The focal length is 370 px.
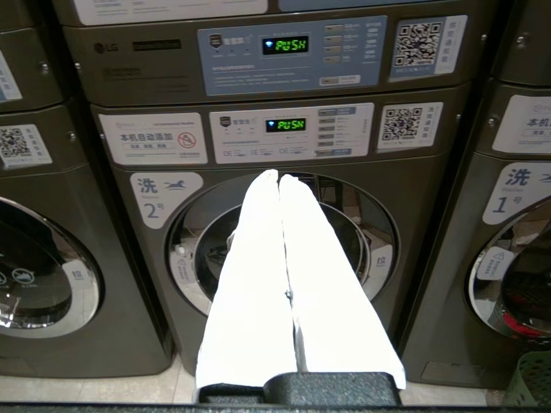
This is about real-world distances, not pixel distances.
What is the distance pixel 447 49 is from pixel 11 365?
1.539m

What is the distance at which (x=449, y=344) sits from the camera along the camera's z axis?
1.096m

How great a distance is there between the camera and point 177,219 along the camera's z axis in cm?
80.7

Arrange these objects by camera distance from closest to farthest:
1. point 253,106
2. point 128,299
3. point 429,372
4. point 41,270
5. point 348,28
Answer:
point 348,28, point 253,106, point 41,270, point 128,299, point 429,372

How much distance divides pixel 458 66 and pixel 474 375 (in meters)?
0.973

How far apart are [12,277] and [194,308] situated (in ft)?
1.558

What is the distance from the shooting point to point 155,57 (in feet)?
1.909

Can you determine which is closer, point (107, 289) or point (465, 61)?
point (465, 61)

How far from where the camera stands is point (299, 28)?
0.563 m

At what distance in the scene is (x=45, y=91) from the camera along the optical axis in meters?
0.640

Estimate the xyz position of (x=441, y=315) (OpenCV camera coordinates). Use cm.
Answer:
(43.0, 28.5, 102.4)

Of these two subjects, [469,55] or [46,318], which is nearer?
[469,55]

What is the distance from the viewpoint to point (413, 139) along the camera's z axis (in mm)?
708

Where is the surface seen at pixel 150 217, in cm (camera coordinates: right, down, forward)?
(-27.1, 2.3, 80.0)

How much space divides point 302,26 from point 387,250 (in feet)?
1.763

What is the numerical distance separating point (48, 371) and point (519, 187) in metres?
1.457

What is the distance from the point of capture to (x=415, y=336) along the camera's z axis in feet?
3.665

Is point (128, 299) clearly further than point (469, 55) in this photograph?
Yes

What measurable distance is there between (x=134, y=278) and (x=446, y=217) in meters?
0.780

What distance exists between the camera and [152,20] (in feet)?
1.792

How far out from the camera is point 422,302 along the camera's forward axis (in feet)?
3.376

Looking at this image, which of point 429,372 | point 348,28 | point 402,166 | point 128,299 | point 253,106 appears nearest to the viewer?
point 348,28

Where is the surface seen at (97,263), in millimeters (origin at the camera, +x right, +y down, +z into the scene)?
(-443, 140, 907)
